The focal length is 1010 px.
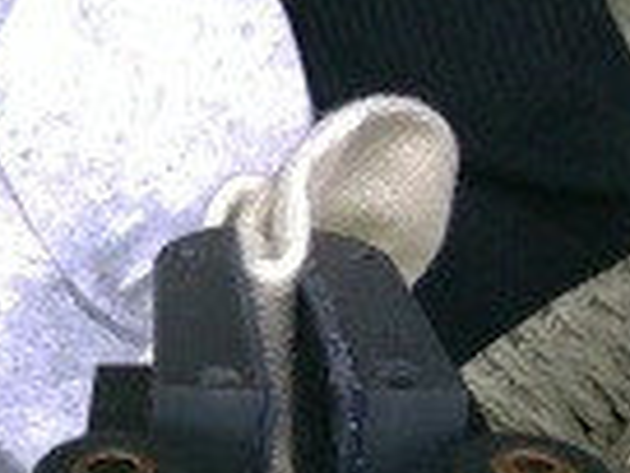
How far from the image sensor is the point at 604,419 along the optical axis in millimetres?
259

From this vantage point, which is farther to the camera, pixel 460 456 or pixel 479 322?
pixel 479 322

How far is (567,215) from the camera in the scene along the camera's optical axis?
0.823ft

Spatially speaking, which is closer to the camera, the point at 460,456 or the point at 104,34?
the point at 460,456

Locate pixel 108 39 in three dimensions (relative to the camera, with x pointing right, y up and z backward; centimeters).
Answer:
(-4.7, 4.4, -22.2)

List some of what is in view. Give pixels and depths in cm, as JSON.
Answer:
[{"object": "pale grey sock", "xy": [108, 90], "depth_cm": 22.0}]

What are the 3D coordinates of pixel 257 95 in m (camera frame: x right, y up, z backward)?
(-0.014, 0.033, -0.234)

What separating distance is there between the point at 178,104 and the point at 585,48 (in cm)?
9.9

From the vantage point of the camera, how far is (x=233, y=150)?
22.9 centimetres

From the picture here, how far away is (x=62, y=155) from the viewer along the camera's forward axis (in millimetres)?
215

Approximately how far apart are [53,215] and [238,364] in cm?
14.1

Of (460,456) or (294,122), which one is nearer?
(460,456)

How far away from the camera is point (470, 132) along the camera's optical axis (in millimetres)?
243

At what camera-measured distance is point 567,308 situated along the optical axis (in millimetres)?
257

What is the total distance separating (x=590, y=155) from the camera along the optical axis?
248 mm

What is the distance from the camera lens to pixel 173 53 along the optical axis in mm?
228

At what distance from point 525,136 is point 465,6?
3.4cm

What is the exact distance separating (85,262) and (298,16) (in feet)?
0.255
